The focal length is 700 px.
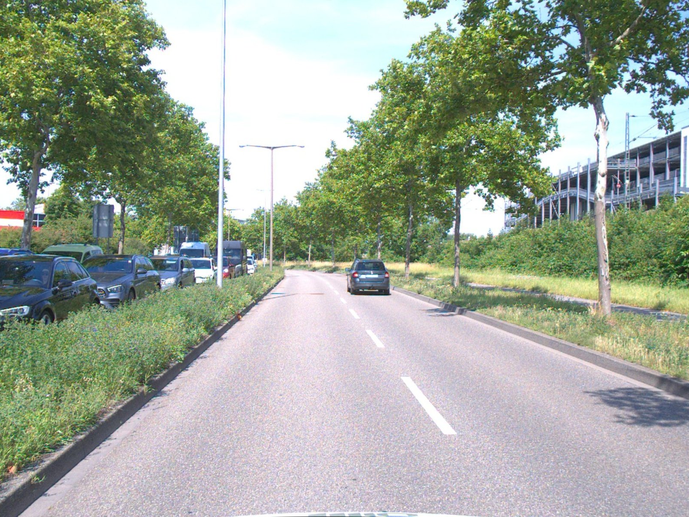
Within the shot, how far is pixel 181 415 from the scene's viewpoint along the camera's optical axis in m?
6.91

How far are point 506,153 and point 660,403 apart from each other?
2125cm

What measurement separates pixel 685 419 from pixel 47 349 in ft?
20.8

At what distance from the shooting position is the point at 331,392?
8213mm

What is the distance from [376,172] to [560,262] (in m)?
13.2

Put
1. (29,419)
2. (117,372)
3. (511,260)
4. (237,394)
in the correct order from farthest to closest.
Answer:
(511,260), (237,394), (117,372), (29,419)

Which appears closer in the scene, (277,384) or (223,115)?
(277,384)

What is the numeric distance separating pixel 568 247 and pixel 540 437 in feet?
146

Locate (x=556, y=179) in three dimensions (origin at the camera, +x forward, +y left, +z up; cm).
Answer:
(3069, -928, 330)

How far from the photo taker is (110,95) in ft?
96.5

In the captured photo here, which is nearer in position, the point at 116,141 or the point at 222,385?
the point at 222,385

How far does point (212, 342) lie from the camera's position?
486 inches

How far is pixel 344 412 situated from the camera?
7.10 meters

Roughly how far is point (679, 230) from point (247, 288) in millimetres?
20386

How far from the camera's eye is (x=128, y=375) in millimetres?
6959

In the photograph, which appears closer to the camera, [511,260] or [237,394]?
[237,394]

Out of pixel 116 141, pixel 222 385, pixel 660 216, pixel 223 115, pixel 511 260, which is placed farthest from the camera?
pixel 511 260

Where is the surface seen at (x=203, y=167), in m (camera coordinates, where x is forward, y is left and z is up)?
(56.24, 11.47, 7.03)

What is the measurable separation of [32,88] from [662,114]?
19.1m

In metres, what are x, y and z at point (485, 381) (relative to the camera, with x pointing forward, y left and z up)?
(9.02, -1.82, -1.51)

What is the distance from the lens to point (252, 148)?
56.0 m

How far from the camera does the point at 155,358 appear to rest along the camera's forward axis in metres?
8.19

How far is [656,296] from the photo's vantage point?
1059 inches
